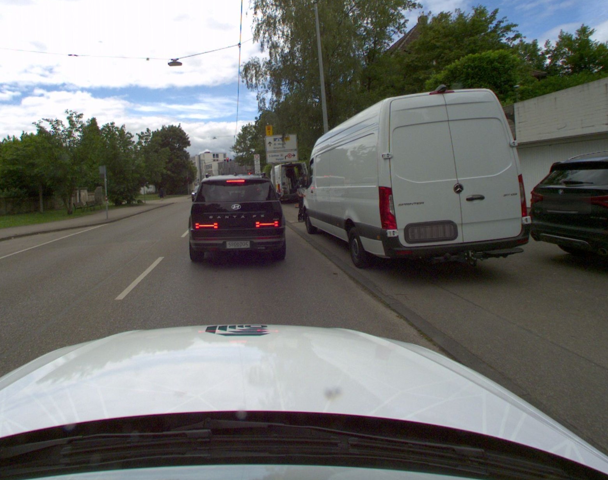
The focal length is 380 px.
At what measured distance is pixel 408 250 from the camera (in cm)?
544

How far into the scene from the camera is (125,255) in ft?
25.9

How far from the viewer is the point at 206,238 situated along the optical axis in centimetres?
667

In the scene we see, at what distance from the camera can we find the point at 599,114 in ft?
35.5

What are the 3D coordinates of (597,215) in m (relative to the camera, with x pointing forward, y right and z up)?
(5.71, 3.68, 0.37)

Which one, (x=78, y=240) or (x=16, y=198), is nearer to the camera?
(x=78, y=240)

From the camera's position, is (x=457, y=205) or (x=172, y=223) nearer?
(x=457, y=205)

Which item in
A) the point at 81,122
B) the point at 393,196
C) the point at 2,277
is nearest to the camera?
the point at 393,196

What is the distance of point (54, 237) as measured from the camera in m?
12.8

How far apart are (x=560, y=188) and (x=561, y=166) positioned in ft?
2.28

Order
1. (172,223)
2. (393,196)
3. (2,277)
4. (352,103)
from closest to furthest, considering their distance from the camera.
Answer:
1. (393,196)
2. (2,277)
3. (172,223)
4. (352,103)

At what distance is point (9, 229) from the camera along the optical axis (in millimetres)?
14920

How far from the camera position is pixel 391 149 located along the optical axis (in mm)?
5366

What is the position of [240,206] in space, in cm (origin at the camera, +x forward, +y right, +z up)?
(657, -114, 58)

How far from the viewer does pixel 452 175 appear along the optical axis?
17.8 ft

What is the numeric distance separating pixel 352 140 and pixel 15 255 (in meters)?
9.15

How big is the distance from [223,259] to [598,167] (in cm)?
615

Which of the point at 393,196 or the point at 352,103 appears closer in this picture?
the point at 393,196

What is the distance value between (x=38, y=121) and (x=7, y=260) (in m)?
15.7

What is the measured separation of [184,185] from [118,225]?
60258 mm

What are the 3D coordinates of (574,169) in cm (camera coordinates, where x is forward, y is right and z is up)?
(660, 403, 112)

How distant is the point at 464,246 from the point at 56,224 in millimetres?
18330

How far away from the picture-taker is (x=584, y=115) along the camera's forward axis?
1117cm
